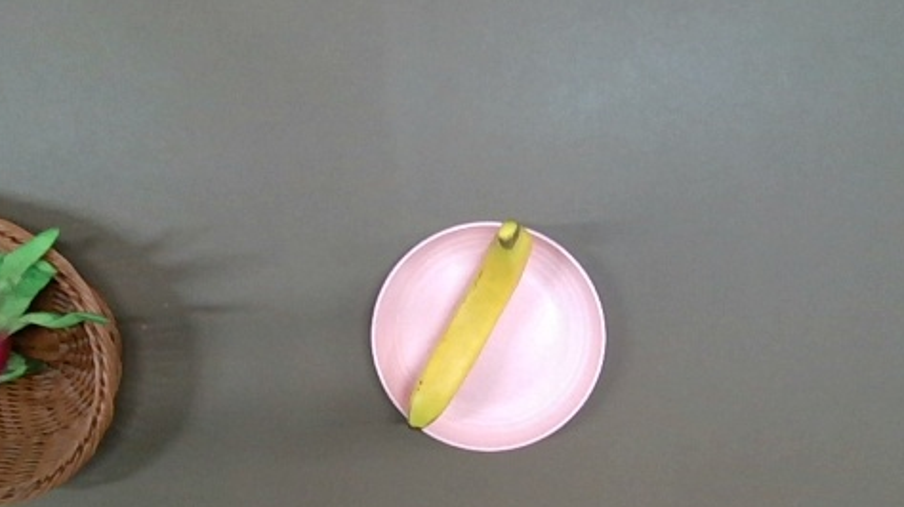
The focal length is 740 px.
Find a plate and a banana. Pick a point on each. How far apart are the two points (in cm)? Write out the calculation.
Plate: at (555, 355), depth ≈ 64.2 cm
Banana: at (472, 323), depth ≈ 60.5 cm
Difference in the image plane ≈ 7.8 cm
Depth difference = 64.2 - 60.5 = 3.7 cm
Distance = sqrt(difference in the image plane^2 + depth difference^2) = sqrt(7.8^2 + 3.7^2) = 8.6 cm
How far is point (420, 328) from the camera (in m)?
0.64
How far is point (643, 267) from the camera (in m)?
0.64
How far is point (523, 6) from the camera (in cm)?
60.8
